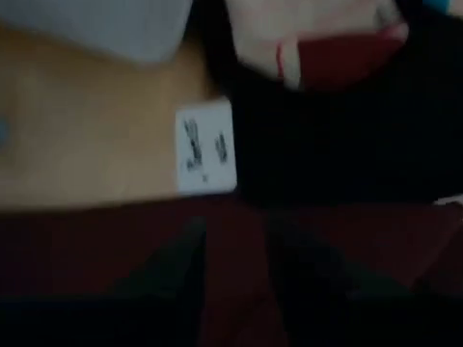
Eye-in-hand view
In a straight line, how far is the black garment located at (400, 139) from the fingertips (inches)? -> 4.3 in.
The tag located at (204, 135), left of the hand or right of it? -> Left.
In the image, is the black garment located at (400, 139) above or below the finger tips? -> Above.
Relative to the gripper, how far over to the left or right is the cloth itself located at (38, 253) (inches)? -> 3.8 in left.
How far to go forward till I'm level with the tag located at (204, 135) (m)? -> 0.079 m.
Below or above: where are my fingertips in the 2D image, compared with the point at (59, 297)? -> Above.
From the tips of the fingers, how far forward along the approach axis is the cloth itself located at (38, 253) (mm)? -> 39 mm.
